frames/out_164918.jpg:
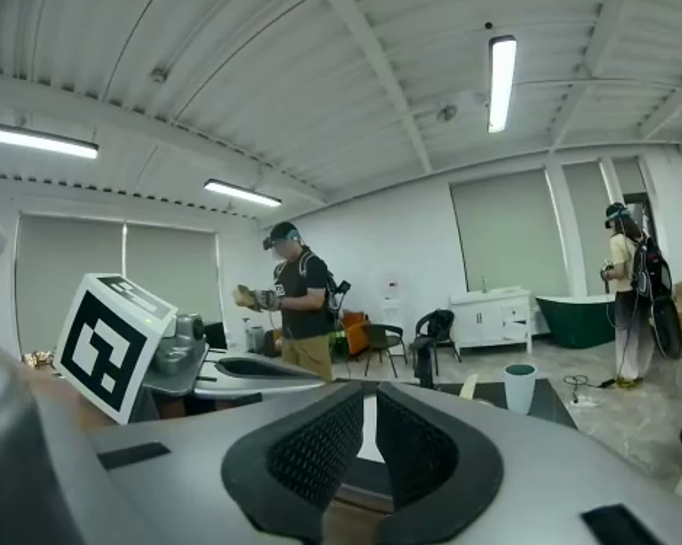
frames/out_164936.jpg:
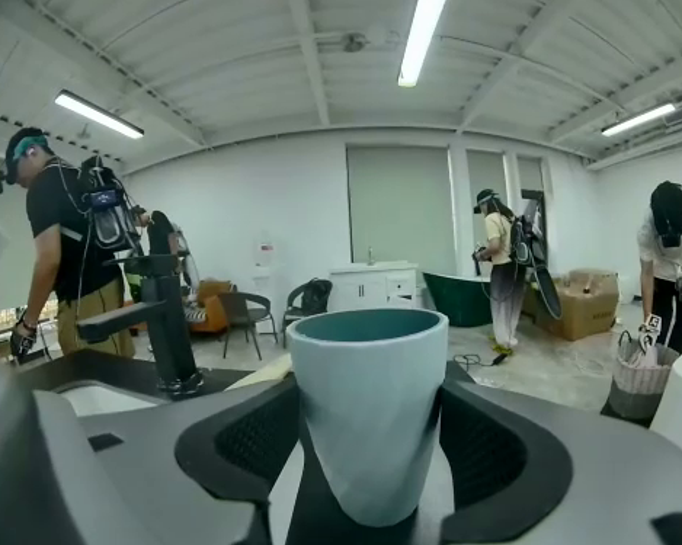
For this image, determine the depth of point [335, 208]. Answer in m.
~2.95 meters
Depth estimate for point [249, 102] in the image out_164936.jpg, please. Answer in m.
~2.31 meters
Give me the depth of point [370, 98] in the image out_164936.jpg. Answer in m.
~2.33 meters
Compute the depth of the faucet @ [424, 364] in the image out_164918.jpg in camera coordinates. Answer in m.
~0.64 meters
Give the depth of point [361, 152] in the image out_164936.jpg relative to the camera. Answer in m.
~2.96 meters
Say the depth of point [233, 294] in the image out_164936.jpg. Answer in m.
~1.97 meters
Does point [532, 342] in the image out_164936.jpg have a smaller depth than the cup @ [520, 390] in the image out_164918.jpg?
no
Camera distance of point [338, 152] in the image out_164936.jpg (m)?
~2.90 meters
